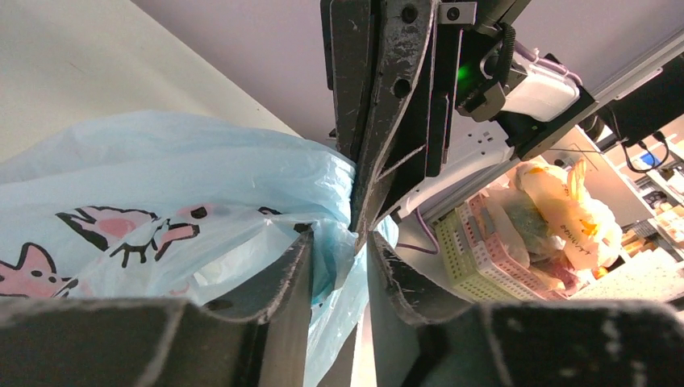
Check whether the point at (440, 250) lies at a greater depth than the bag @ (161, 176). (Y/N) Y.
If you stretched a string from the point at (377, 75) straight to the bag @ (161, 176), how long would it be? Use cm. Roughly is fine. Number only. 12
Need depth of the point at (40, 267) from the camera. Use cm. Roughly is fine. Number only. 18
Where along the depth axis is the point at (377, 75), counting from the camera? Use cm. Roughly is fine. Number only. 17
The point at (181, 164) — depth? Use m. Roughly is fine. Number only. 0.17
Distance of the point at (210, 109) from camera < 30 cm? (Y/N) N.
